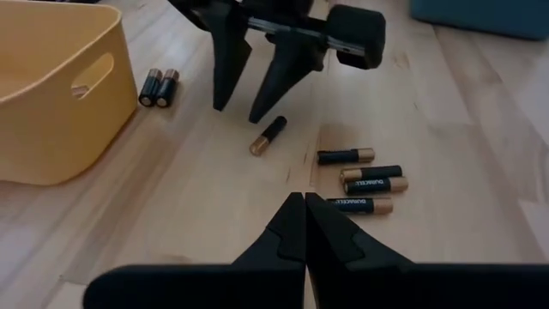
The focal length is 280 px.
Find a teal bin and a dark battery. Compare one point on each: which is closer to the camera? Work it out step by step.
Teal bin: at (508, 17), depth ≈ 34.2 cm
Dark battery: at (395, 184), depth ≈ 19.0 cm
Depths: 19.0 < 34.2
Closer to the camera: dark battery
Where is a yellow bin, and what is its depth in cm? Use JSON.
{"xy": [69, 91], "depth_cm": 17.1}
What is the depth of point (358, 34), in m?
0.186
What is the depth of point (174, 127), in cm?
24.3
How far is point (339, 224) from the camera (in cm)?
7.6
